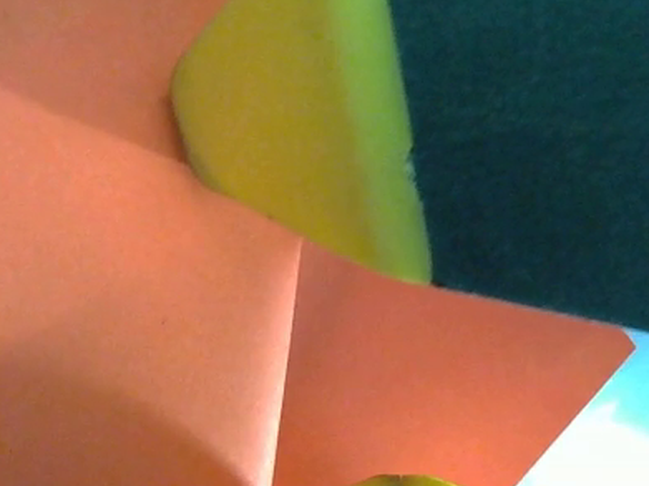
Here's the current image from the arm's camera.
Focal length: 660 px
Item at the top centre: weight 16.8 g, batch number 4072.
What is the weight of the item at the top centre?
The item at the top centre weighs 16.8 g.
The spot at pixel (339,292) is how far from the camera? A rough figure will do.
10 cm.
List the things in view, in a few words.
orange panels, yellow-green piece, dark teal surface, yellow edge at the bottom
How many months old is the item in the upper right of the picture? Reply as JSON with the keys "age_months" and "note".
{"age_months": null, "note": "The age can't be told from the photo."}
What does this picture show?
It is a close-up of orange, paper-like surfaces meeting at an edge, with a yellow-green piece at the top beside a dark teal surface.
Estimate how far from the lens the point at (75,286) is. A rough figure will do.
8 cm.
